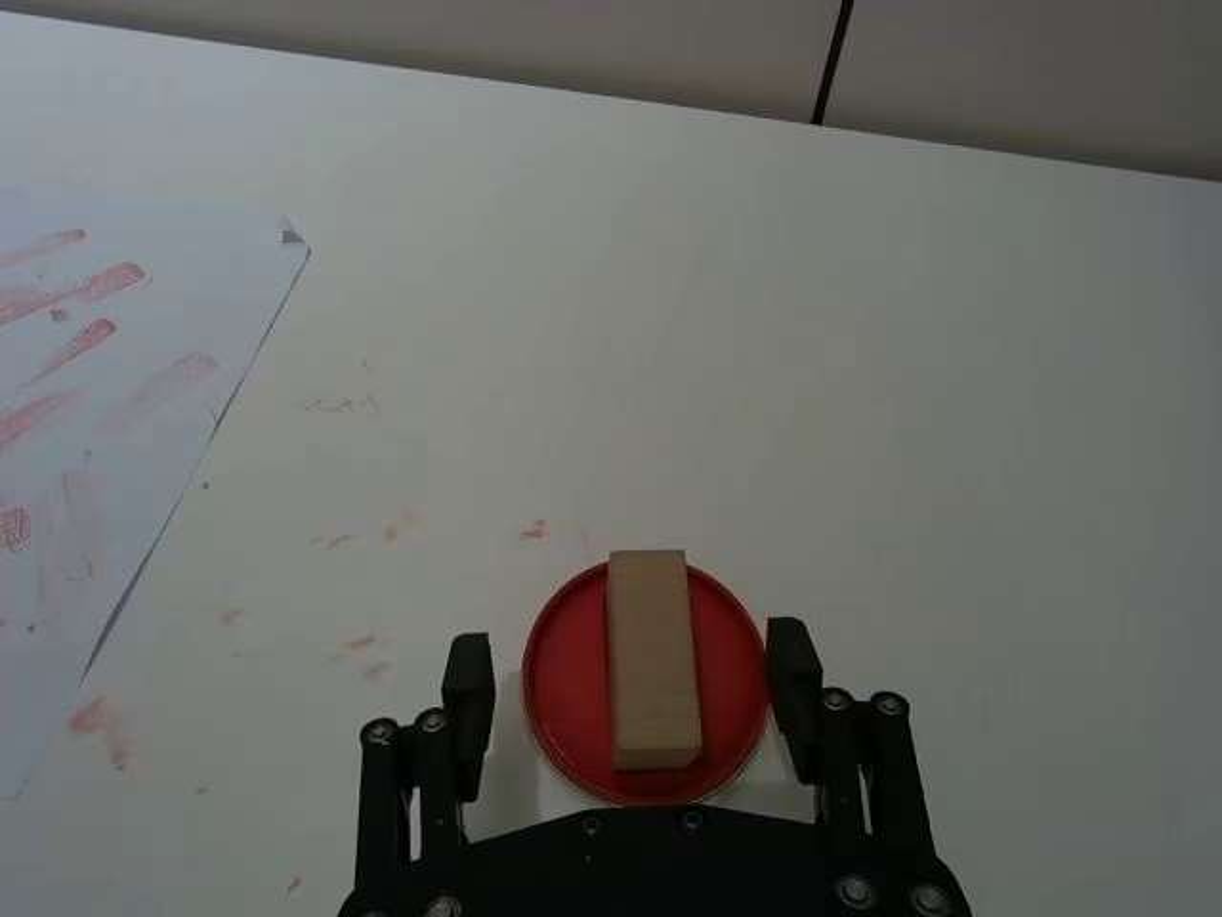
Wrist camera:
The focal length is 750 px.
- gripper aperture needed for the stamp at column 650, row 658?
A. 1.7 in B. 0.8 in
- B. 0.8 in
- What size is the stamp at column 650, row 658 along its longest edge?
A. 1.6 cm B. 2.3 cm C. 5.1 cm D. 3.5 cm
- C. 5.1 cm
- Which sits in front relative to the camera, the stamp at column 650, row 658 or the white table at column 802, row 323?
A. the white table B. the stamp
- B. the stamp
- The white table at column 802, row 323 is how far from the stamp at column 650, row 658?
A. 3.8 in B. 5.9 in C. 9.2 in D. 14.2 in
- B. 5.9 in
